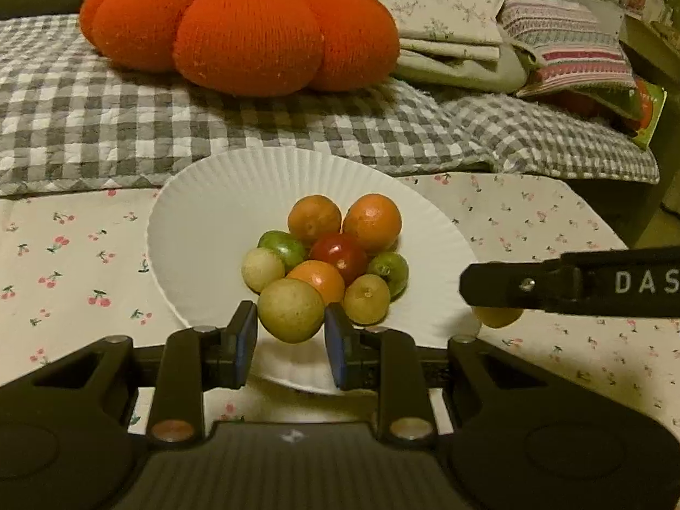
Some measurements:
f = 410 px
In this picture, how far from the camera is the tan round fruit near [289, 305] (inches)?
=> 5.8 in
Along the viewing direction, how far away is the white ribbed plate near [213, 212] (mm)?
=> 257 mm
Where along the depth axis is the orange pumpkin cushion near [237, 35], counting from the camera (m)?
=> 0.296 m
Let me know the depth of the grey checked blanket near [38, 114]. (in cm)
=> 28.5 cm
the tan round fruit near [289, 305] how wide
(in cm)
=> 2.6 cm
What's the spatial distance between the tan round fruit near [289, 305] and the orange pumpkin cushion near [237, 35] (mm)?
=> 233 mm
